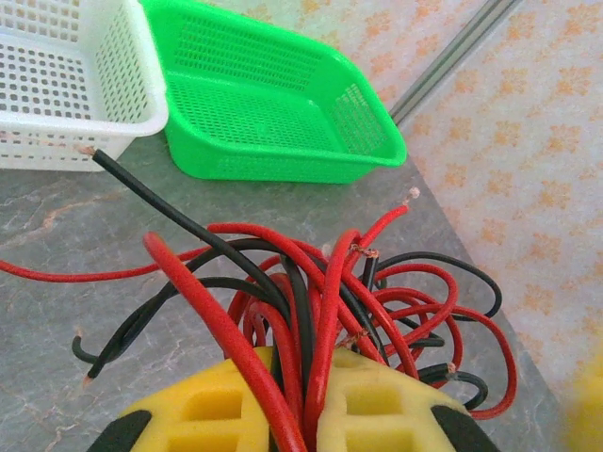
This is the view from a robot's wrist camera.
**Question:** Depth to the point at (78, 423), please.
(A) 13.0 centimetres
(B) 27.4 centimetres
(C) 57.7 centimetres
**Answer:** B

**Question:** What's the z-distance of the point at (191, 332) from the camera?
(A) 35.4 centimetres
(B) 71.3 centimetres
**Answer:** A

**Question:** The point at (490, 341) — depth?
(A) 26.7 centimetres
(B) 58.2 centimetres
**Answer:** B

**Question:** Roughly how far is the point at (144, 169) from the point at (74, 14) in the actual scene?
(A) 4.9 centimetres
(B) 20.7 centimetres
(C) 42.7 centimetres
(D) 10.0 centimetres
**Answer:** B

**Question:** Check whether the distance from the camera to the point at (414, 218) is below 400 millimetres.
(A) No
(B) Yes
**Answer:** A

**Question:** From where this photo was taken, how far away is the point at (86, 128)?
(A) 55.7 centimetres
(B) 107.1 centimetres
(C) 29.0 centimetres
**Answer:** C

